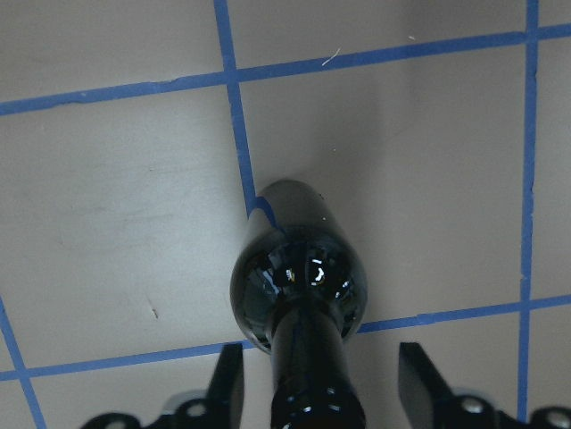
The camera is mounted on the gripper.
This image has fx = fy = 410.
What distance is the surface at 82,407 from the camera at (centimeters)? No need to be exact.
40cm.

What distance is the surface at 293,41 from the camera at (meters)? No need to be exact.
0.32m.

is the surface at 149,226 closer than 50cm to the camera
Yes.

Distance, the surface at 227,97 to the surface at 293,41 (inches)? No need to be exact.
3in.

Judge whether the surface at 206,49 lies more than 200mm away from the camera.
Yes.

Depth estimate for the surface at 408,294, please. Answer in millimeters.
383mm.

